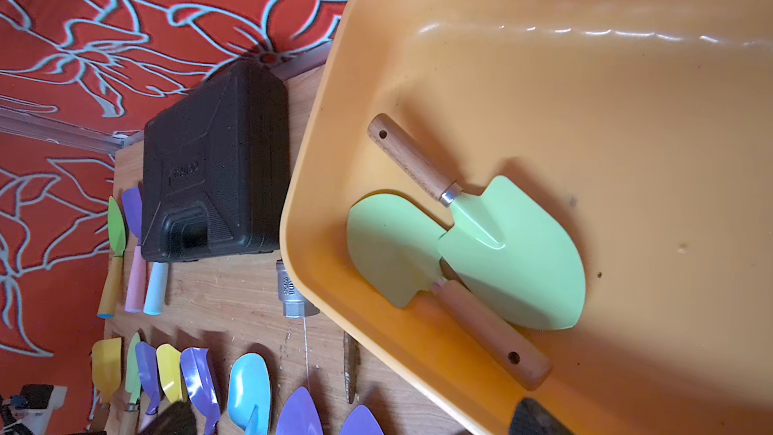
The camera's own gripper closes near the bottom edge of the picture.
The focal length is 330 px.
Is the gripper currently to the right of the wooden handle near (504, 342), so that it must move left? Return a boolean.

False

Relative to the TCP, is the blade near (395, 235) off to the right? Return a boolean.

True

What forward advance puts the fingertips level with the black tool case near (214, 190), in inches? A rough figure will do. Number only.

11

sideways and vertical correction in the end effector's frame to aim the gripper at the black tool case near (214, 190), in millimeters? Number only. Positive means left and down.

+152, +36

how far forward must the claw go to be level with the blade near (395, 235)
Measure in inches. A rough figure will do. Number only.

8

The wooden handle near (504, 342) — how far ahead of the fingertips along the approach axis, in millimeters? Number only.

96

